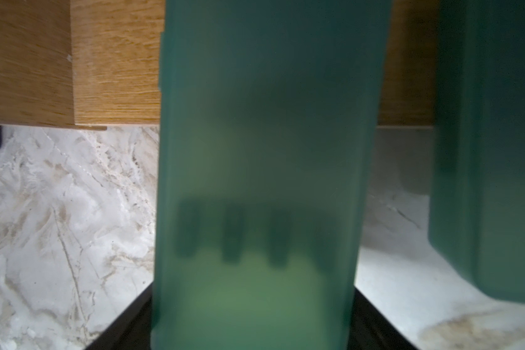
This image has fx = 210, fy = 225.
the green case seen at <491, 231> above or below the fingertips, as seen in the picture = above
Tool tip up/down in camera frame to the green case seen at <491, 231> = up
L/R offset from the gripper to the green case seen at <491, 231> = right: 2.9 inches
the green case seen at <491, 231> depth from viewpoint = 2.6 inches
